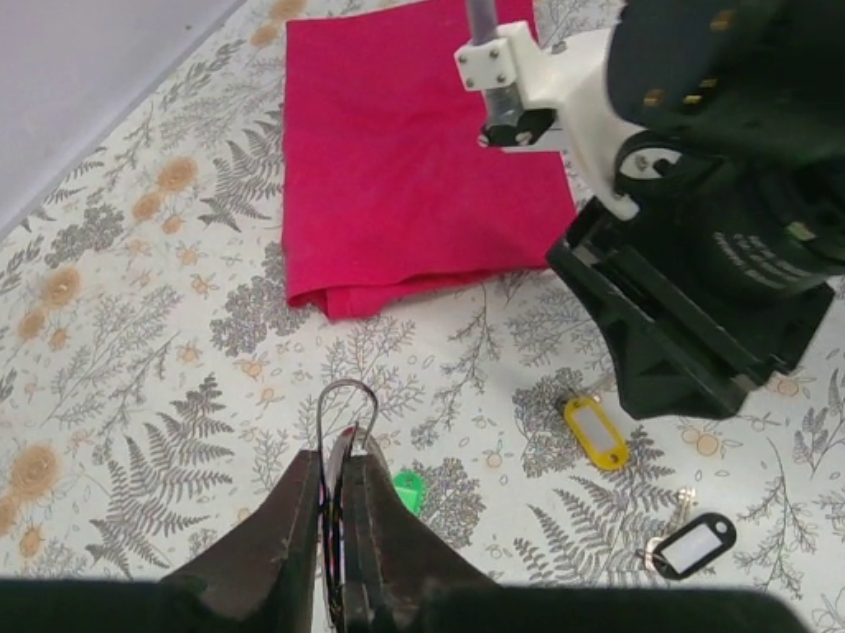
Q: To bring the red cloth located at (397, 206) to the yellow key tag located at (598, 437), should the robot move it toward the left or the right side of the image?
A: right
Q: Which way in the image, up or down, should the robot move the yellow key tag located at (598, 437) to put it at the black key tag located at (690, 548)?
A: down
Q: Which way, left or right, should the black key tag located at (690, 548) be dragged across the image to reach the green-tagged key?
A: left
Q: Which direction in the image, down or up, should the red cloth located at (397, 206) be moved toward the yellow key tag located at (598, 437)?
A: down
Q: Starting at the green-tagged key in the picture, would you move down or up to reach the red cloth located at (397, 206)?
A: up
